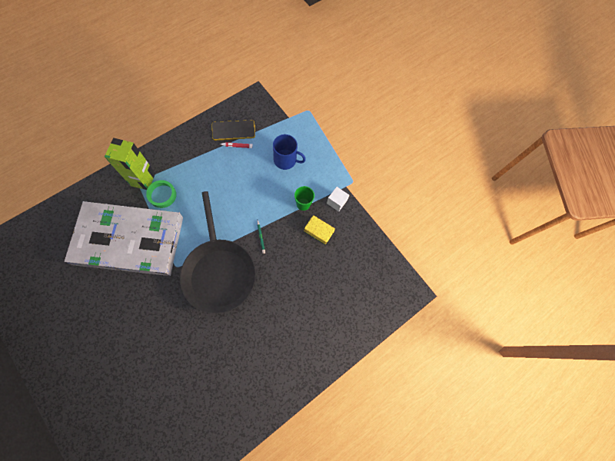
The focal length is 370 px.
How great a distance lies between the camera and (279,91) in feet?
7.283

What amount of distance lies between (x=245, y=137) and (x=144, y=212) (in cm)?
45.0

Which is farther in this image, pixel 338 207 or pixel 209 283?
pixel 338 207

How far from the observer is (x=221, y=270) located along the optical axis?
1.237 metres

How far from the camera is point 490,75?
7.749 ft

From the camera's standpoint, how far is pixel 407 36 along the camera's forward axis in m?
2.414

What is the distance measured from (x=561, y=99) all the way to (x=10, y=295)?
2.970 metres

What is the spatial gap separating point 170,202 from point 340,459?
52.13 inches

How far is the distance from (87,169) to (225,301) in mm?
1322

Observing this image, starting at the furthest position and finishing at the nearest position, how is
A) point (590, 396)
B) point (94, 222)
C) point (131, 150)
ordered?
point (590, 396) → point (94, 222) → point (131, 150)

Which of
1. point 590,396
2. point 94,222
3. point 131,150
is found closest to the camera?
point 131,150

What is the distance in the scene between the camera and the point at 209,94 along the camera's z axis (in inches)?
85.93

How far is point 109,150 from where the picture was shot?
1118 mm

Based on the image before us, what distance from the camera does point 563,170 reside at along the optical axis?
1.646m

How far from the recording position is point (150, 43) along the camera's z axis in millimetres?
2265

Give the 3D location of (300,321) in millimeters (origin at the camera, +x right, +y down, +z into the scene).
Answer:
(-21, 295, 1208)

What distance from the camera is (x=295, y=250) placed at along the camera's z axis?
127.9 centimetres

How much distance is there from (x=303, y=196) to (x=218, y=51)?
1.469 metres

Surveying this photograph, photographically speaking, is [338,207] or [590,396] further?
[590,396]

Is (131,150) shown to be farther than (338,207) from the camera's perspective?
No

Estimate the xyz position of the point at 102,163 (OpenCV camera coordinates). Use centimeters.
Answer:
(-110.2, -36.2, 200.6)

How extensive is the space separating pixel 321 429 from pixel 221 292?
0.905 meters

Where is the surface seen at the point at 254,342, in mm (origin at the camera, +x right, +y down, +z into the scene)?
(-169, 354, 1179)
